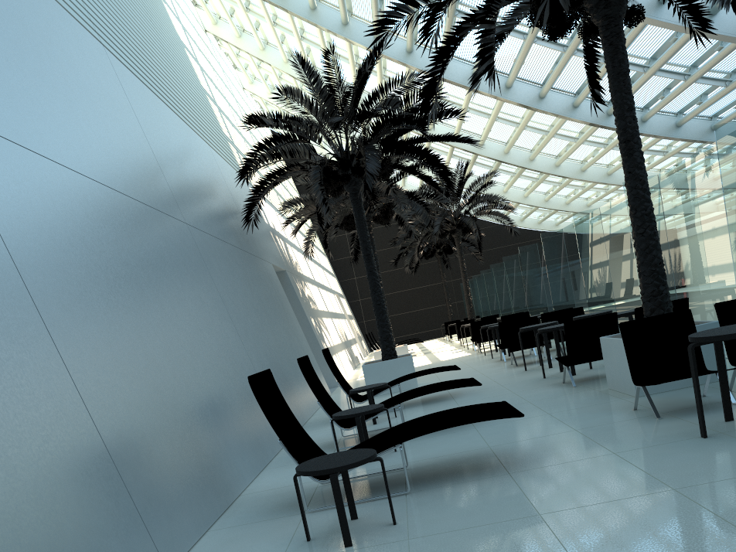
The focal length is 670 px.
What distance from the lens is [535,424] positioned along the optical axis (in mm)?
6868

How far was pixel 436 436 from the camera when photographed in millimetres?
7310

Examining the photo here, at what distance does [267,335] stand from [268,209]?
9.43 metres

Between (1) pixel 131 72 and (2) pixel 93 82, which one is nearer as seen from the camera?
(2) pixel 93 82

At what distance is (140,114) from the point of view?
988 centimetres

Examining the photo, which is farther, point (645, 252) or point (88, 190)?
point (645, 252)

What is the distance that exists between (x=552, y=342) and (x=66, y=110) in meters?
13.7

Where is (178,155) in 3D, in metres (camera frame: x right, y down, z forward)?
(-2.96, -1.82, 11.09)

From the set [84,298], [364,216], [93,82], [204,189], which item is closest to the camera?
[84,298]

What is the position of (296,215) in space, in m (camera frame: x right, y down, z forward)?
(-1.90, -1.56, 18.60)

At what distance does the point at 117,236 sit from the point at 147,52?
721 cm

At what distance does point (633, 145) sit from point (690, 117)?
1240cm

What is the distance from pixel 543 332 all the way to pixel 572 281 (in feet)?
18.3

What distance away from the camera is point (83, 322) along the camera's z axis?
193 inches

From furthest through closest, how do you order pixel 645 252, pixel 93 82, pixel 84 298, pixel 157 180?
pixel 157 180
pixel 93 82
pixel 645 252
pixel 84 298

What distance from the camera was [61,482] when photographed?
142 inches

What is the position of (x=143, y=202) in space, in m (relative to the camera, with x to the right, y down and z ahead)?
(-2.53, -0.80, 7.92)

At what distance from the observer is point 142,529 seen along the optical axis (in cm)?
419

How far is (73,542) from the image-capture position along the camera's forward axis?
135 inches

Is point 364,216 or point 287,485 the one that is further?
point 364,216

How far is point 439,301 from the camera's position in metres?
38.2

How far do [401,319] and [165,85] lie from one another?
26.4 meters

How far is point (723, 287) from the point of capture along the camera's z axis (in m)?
8.60
